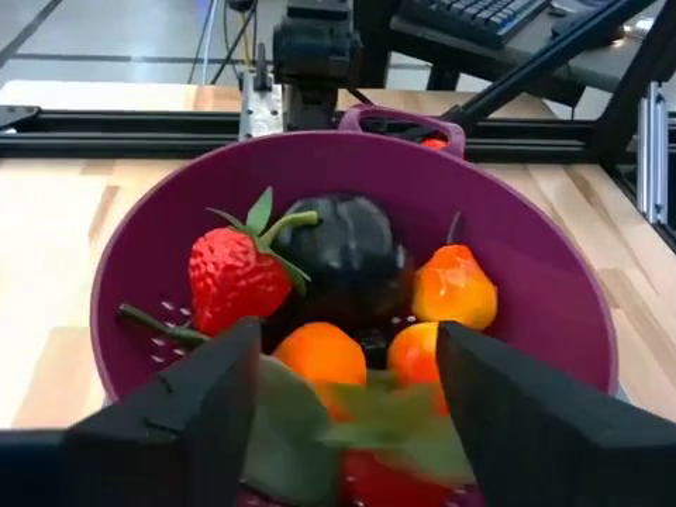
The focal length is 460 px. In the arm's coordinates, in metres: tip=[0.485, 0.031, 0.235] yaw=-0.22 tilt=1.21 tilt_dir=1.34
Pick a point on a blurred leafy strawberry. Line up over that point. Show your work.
Blurred leafy strawberry: at (382, 465)
Where the gripper would land: (339, 412)
Gap right in the image: about 0.011 m
Gap up in the image: about -0.014 m
Image right, in the arm's axes = (cos(yaw), sin(yaw)) = (cos(-0.22), sin(-0.22)) = (0.976, -0.218)
Image up, in the arm's axes = (-sin(yaw), cos(yaw)) = (0.218, 0.976)
Move = gap right * image right + gap up * image up = 0.011 * (0.976, -0.218) + (-0.014) * (0.218, 0.976) = (0.008, -0.016) m
Target = tip + move = (0.485, 0.031) + (0.008, -0.016) = (0.493, 0.015) m
Distance to move = sqrt(0.008^2 + (-0.016)^2) = 0.018 m
Already lined up (within 0.02 m)? 0.018 < 0.02, so yes
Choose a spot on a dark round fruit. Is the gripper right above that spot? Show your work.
Dark round fruit: at (338, 254)
Where the gripper would land: (339, 412)
Gap right in the image: about 0.001 m
Gap up in the image: about 0.052 m
Image right, in the arm's axes = (cos(yaw), sin(yaw)) = (cos(-0.22), sin(-0.22)) = (0.976, -0.218)
Image up, in the arm's axes = (-sin(yaw), cos(yaw)) = (0.218, 0.976)
Move = gap right * image right + gap up * image up = 0.001 * (0.976, -0.218) + 0.052 * (0.218, 0.976) = (0.012, 0.051) m
Target = tip + move = (0.485, 0.031) + (0.012, 0.051) = (0.497, 0.082) m
Distance to move = sqrt(0.012^2 + 0.051^2) = 0.052 m
Lined up (within 0.02 m)? 0.052 >= 0.02, so no
